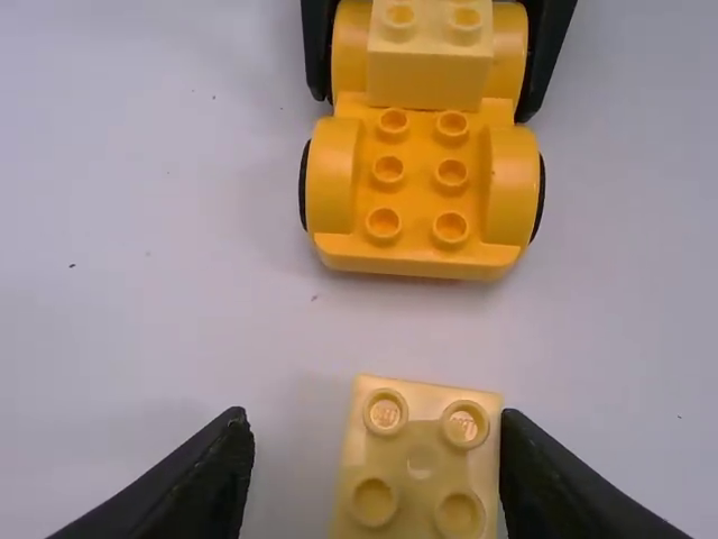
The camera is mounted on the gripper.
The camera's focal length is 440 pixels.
the pale block @ 420,464 depth from viewpoint: 8.8 cm
depth to the spot at 357,160: 11.2 cm
the spot at 128,34 z-depth: 17.8 cm
the spot at 582,474 camera range: 6.5 cm
closest between the spot at 205,495 and the spot at 230,334: The spot at 205,495
the spot at 320,264 z-depth: 13.1 cm
